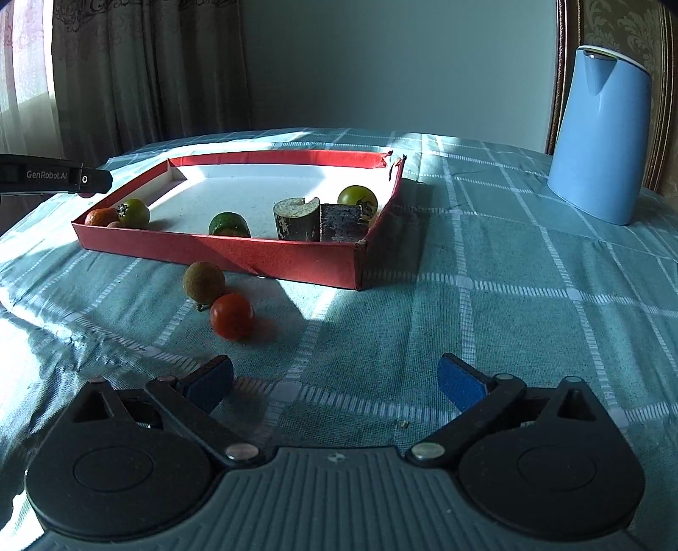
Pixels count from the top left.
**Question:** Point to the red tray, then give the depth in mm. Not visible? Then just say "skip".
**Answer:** (271, 258), 202mm

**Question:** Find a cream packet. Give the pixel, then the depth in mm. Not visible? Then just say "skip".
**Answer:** skip

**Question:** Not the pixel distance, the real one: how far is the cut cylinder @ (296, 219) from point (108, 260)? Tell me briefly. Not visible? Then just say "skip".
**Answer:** Straight line: 196mm.

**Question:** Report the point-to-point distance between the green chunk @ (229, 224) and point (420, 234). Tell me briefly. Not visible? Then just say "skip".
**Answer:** Around 153mm.

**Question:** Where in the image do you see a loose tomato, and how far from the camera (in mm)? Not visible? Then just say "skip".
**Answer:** (232, 316), 166mm

